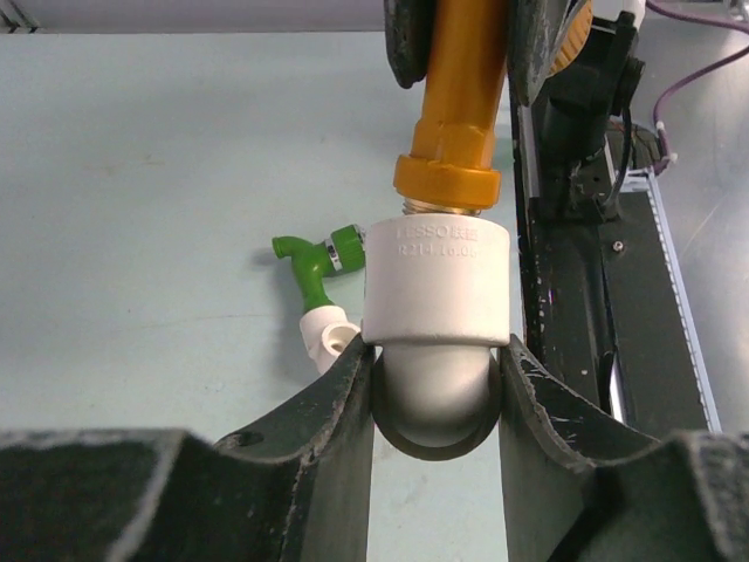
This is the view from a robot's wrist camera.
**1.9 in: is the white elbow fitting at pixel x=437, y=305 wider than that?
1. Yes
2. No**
2

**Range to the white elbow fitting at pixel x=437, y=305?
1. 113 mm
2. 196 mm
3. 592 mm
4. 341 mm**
1

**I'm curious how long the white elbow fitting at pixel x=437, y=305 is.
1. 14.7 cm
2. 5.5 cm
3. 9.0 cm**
2

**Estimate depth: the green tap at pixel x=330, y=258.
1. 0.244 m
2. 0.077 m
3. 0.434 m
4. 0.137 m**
3

